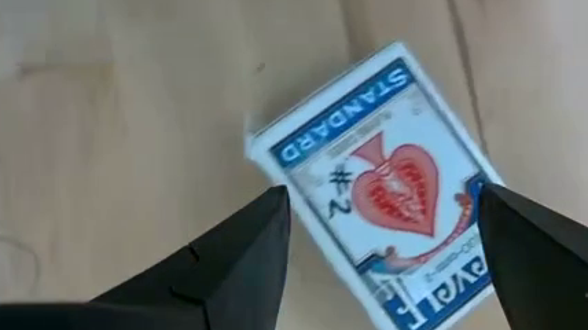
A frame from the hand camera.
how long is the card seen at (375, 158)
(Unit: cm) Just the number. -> 9.9
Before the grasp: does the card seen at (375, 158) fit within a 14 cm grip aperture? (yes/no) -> yes
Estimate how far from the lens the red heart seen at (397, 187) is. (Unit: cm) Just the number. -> 16.4
